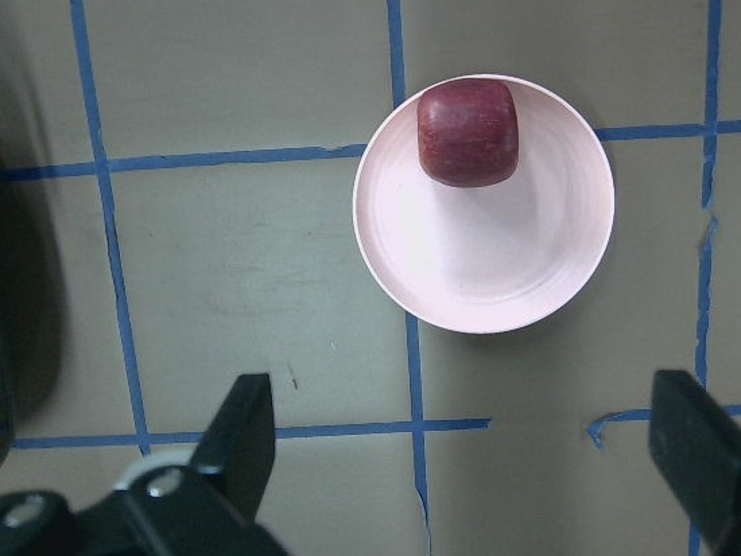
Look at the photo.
[request] Image-space vertical direction needed to move the apple onto the plate seen at 485,280: up or down?
[reply] down
[request] Assess: is the apple too wide for a finger spread of 3.9 inches? Answer yes or no.
[reply] no
[request] Tell me: right or left, which way does the plate seen at 485,280 have to move to be centred across the width of the photo?
[reply] left
